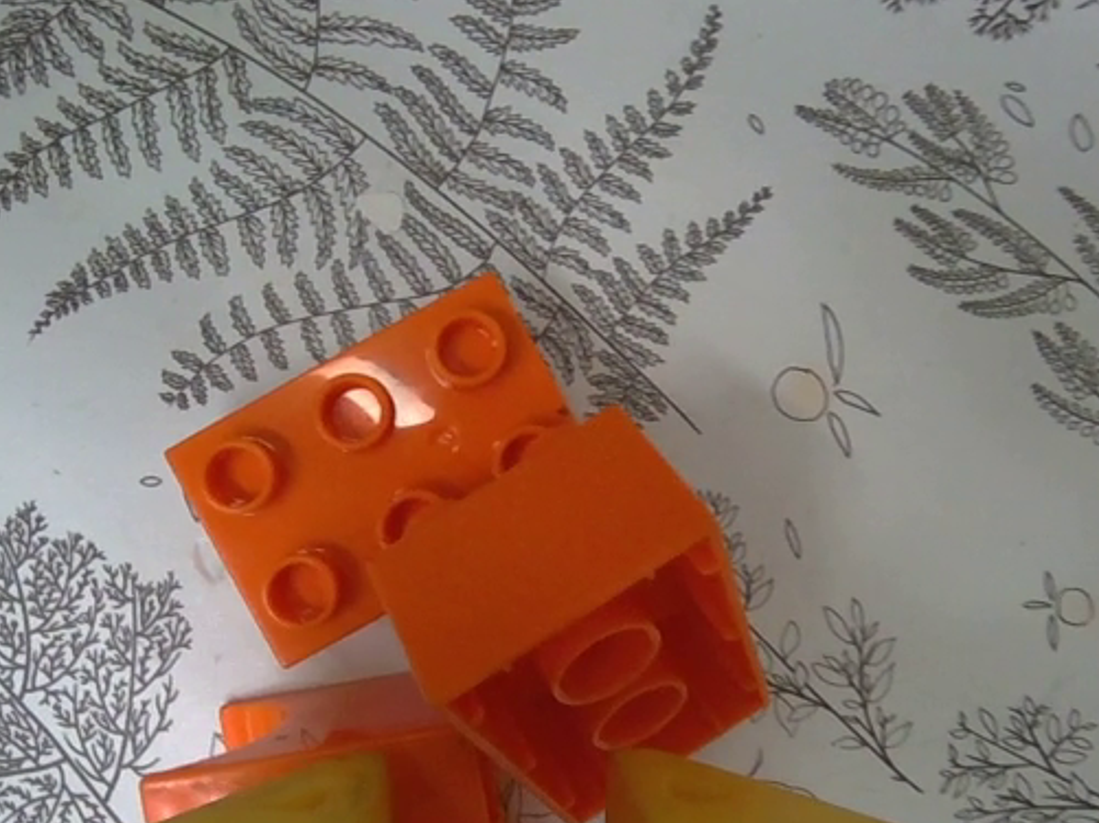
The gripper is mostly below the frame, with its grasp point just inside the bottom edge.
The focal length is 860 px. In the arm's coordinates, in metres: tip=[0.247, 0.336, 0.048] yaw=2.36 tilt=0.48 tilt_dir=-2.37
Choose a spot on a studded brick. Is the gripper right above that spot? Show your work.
Studded brick: pixel (330, 486)
Going straight down, the gripper lands at: (499, 775)
Offset right in the picture ≈ -0.020 m
Offset up in the picture ≈ 0.033 m
Picture right, in the arm's axes = (cos(yaw), sin(yaw)) = (cos(2.36), sin(2.36)) = (-0.710, 0.704)
Picture up, in the arm's axes = (-sin(yaw), cos(yaw)) = (-0.704, -0.710)
Move = offset right × picture right + offset up × picture up = -0.020 × (-0.710, 0.704) + 0.033 × (-0.704, -0.710) = (-0.009, -0.038) m
Target = tip + move = (0.247, 0.336) + (-0.009, -0.038) = (0.238, 0.298) m
Distance to move = √((-0.009)² + (-0.038)²) = 0.039 m
Lined up (within 0.02 m)? 0.039 ≥ 0.02, so no
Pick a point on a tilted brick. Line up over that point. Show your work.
Tilted brick: pixel (571, 598)
Going straight down, the gripper lands at: (499, 775)
Offset right in the picture ≈ 0.007 m
Offset up in the picture ≈ 0.021 m
Picture right, in the arm's axes = (cos(yaw), sin(yaw)) = (cos(2.36), sin(2.36)) = (-0.710, 0.704)
Picture up, in the arm's axes = (-sin(yaw), cos(yaw)) = (-0.704, -0.710)
Move = offset right × picture right + offset up × picture up = 0.007 × (-0.710, 0.704) + 0.021 × (-0.704, -0.710) = (-0.020, -0.010) m
Target = tip + move = (0.247, 0.336) + (-0.020, -0.010) = (0.227, 0.326) m
Distance to move = √((-0.020)² + (-0.010)²) = 0.022 m
Lined up to begin with (within 0.02 m)? 0.022 ≥ 0.02, so no
